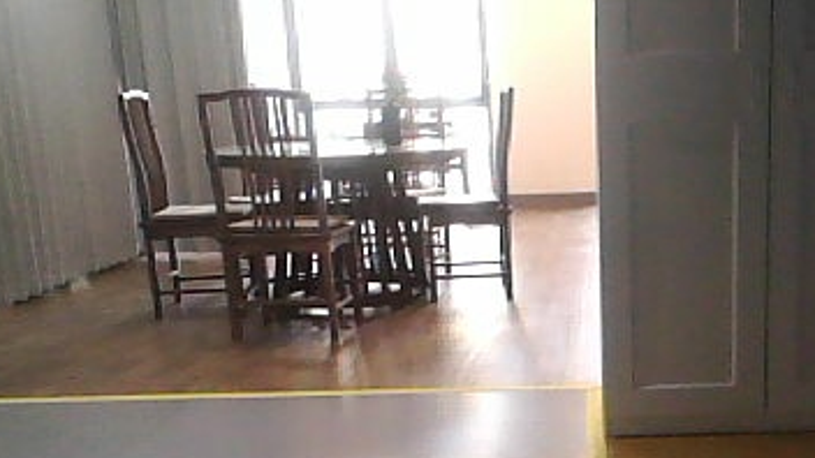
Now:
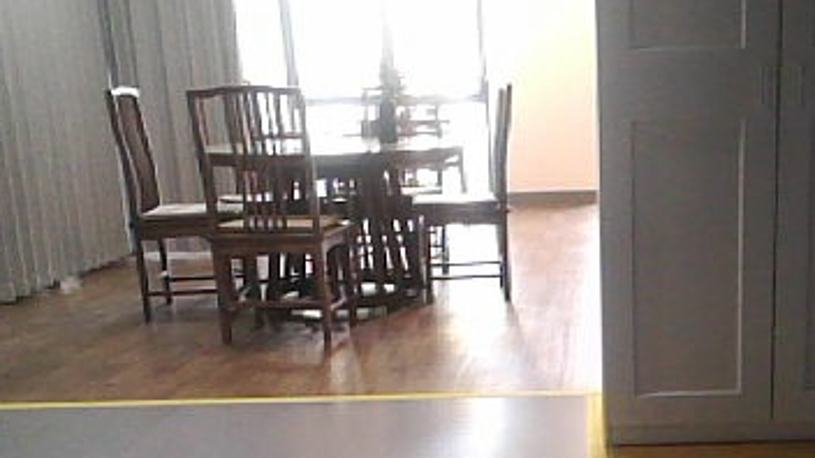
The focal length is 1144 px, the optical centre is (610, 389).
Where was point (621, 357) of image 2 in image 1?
[620, 351]
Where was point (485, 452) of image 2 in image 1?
[488, 442]
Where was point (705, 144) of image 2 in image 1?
[700, 145]
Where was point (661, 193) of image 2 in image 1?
[657, 192]
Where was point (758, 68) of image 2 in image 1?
[751, 71]
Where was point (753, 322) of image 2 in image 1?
[747, 317]
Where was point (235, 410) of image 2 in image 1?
[245, 404]
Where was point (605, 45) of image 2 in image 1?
[603, 49]
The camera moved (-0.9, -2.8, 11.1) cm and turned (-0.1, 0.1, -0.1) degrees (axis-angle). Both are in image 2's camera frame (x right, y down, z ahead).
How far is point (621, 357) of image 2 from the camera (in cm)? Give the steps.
Match in image 1: (620, 351)
Lens distortion: small
Without the rotation = (620, 351) rotated by (0.1, -0.1, 0.1) degrees = (618, 349)
Disparity in y = 349 − 357 = -8 px, too small to triangulate
Depth by eye ≈ 326.6 cm
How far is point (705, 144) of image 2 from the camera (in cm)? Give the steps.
Match in image 1: (700, 145)
Lens distortion: small
Without the rotation = (700, 145) rotated by (0.1, -0.1, 0.1) degrees = (698, 143)
Disparity in x = 698 − 705 = -7 px, too small to triangulate
Depth by eye ≈ 309.4 cm
